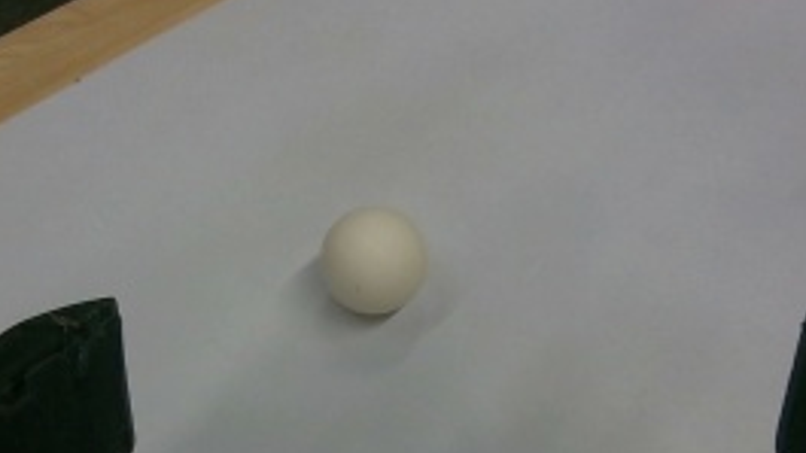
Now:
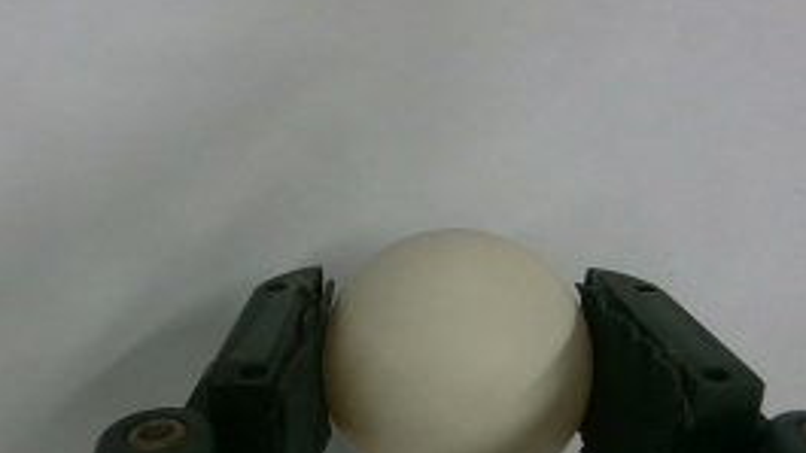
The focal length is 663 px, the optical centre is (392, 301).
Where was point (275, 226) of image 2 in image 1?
[301, 239]
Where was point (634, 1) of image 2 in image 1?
[468, 139]
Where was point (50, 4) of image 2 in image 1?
[198, 164]
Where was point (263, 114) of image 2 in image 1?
[295, 197]
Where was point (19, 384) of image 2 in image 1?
[184, 308]
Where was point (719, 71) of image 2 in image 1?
[512, 162]
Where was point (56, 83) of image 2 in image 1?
[201, 193]
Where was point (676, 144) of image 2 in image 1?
[493, 192]
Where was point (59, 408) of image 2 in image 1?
[202, 317]
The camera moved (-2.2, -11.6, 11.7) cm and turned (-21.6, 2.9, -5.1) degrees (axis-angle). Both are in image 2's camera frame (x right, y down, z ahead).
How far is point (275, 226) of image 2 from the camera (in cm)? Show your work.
Match in image 1: (301, 239)
Lens distortion: small
Without the rotation = (301, 239) rotated by (21.6, -2.9, 5.1) degrees = (272, -49)
Parallax in y = -49 − 226 = -275 px
Pixels from centre = -49 − 301 = -350 px
Depth = (focal length × move down − pixels from centre × move ahead) / parallax = (663 × (-11.6) − (-350) × 11.7) / (-275) = (-7690.8 − (-4095)) / (-275) = -3595.8 / (-275) = 13.1 cm
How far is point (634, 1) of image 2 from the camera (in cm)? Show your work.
Match in image 1: (468, 139)
Lens distortion: small
Without the rotation = (468, 139) rotated by (21.6, -2.9, 5.1) degrees = (474, -159)
Parallax in x = 474 − 634 = -160 px
Pixels from centre = 474 − 392 = 82 px
Depth = (focal length × move right − pixels from centre × move ahead) / parallax = (663 × (-2.2) − 82 × 11.7) / (-160) = (-1458.6 − 959.4) / (-160) = -2418 / (-160) = 15.1 cm
